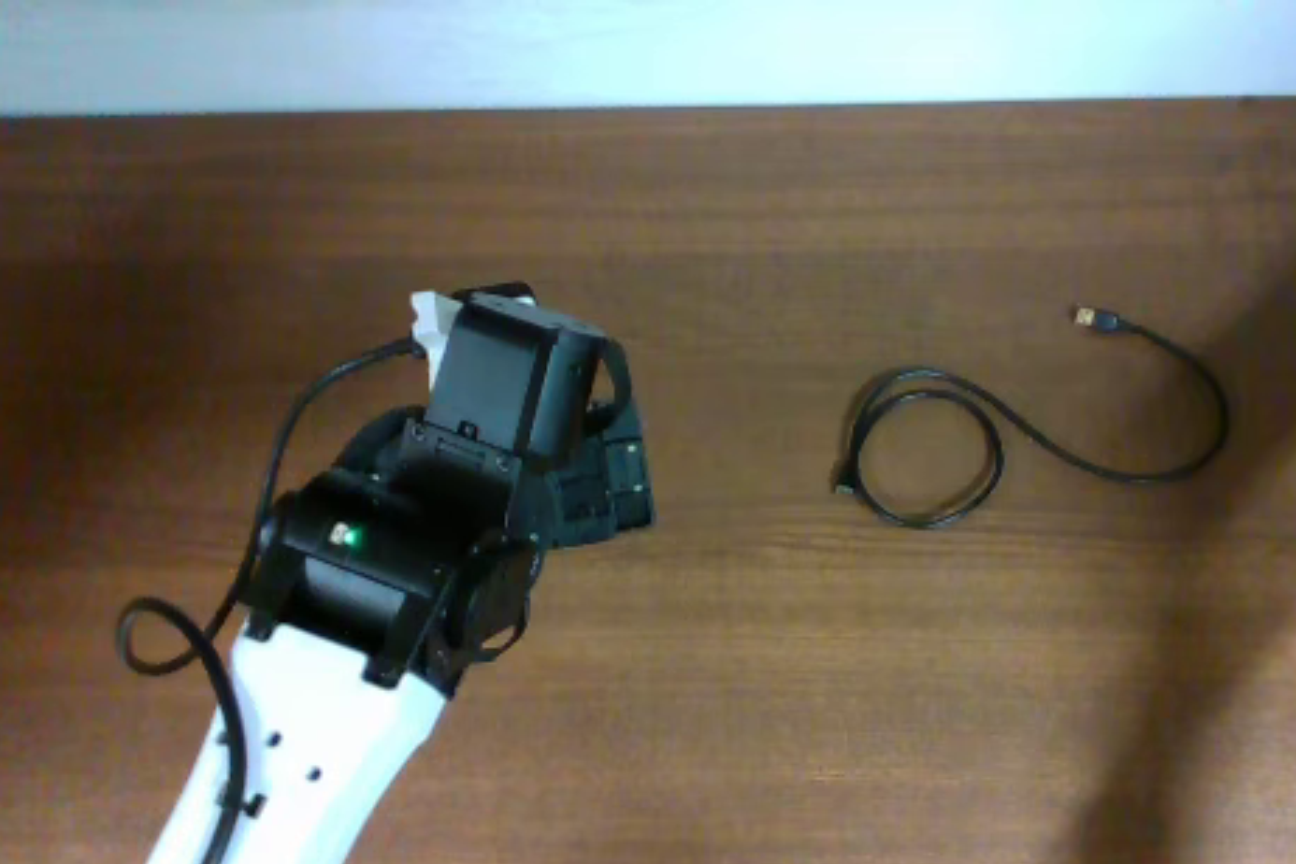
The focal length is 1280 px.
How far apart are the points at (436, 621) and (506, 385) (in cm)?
9.8
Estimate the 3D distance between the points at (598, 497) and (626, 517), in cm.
2.9
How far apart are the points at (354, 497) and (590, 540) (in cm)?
18.7
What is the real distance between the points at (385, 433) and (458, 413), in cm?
15.5
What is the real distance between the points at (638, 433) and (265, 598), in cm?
24.4
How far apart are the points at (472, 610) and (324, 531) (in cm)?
5.9
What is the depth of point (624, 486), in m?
0.648
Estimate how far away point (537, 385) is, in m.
0.500
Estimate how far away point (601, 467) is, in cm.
62.4
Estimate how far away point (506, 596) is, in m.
0.481
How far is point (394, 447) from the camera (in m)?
0.613
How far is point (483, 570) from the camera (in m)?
0.455
